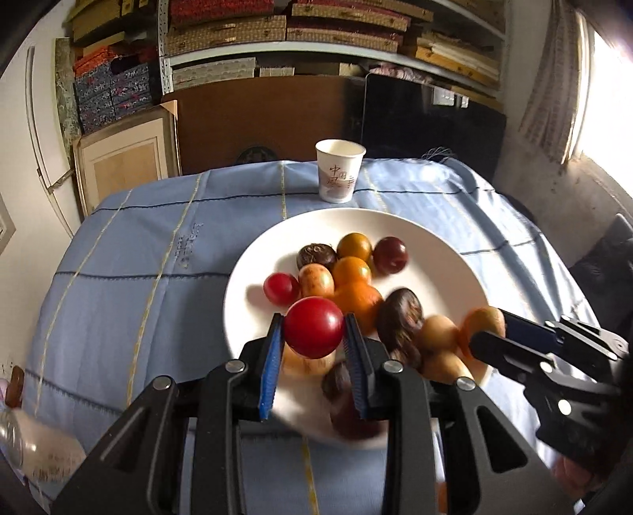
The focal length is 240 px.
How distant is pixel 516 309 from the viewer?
23.5 cm

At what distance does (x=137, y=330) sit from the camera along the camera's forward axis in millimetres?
196

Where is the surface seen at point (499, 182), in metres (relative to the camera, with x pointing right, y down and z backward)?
(1.240, -0.523, -1.214)

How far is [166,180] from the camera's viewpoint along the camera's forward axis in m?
0.411

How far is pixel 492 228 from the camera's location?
340mm

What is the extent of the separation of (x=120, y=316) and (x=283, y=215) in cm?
25.4

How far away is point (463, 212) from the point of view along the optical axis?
38.4 centimetres

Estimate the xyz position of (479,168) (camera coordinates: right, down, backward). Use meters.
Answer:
(1.029, -0.574, -1.168)

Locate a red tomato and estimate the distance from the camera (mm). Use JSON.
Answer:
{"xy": [313, 332], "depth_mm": 107}

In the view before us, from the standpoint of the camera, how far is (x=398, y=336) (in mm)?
166

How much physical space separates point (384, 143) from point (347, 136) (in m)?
0.184

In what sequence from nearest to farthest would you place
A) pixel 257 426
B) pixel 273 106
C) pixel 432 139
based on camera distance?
pixel 257 426 < pixel 273 106 < pixel 432 139

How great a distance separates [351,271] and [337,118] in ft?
3.478

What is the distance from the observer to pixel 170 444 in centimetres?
4.7

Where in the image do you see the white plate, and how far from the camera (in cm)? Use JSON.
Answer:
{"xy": [447, 254], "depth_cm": 25.7}

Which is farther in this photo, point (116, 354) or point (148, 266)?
point (148, 266)

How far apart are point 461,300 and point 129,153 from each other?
4.275 ft

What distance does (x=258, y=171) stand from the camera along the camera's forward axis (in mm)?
419

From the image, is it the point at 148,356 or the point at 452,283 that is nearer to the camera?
the point at 148,356
